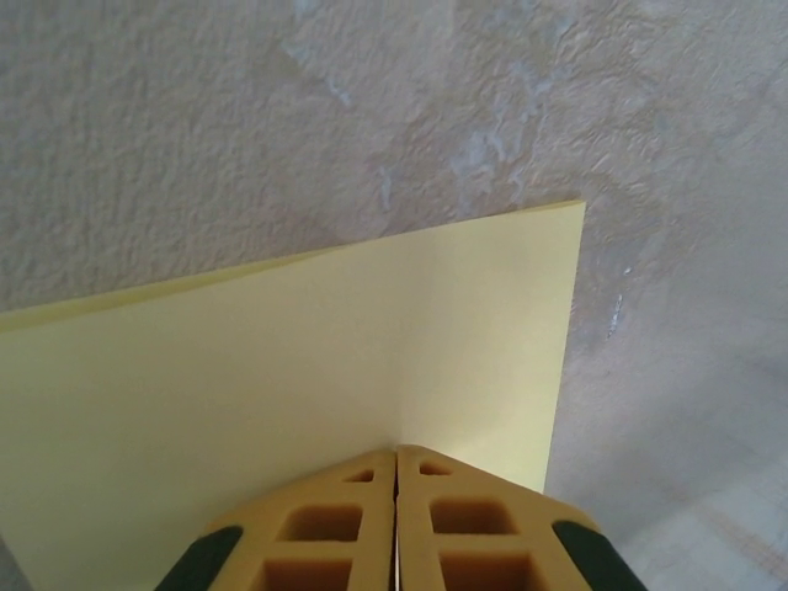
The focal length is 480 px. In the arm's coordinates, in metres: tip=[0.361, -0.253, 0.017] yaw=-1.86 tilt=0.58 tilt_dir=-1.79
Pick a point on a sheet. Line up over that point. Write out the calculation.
Sheet: pixel (309, 357)
Where the gripper would land: (393, 467)
Error right in the picture ~ -0.015 m
Error up in the picture ~ 0.030 m
Picture right, in the arm's axes = (cos(yaw), sin(yaw)) = (cos(-1.86), sin(-1.86)) = (-0.285, -0.958)
Picture up, in the arm's axes = (-sin(yaw), cos(yaw)) = (0.958, -0.285)
Move = error right * picture right + error up * picture up = -0.015 * (-0.285, -0.958) + 0.030 * (0.958, -0.285) = (0.033, 0.006) m
New position = tip + move = (0.361, -0.253) + (0.033, 0.006) = (0.394, -0.247) m
Length of the move = sqrt(0.033**2 + 0.006**2) = 0.034 m
Lined up already (within 0.02 m)? 0.034 >= 0.02, so no
